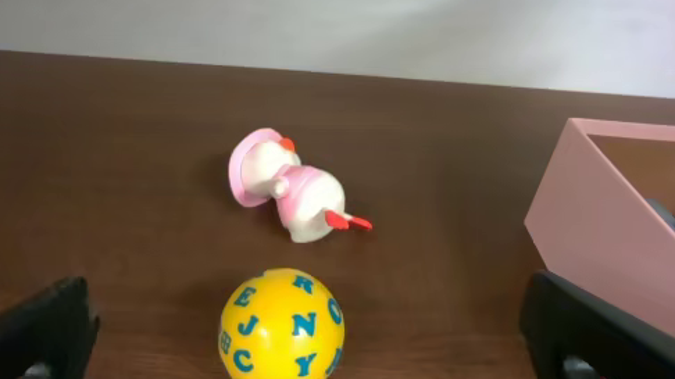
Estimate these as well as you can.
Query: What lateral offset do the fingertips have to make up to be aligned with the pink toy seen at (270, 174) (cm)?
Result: Laterally, the pink toy seen at (270, 174) lies away from the gripper tips by 3cm to the left.
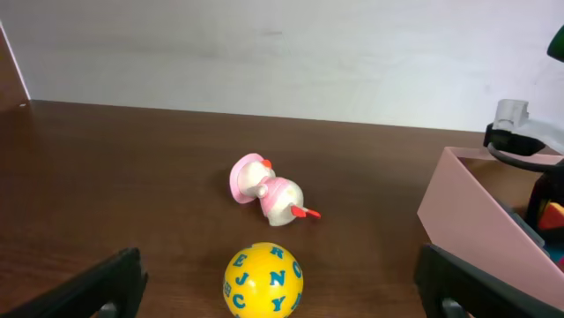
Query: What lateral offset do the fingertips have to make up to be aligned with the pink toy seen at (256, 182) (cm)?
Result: Laterally, the pink toy seen at (256, 182) lies away from the gripper tips by 3cm to the left.
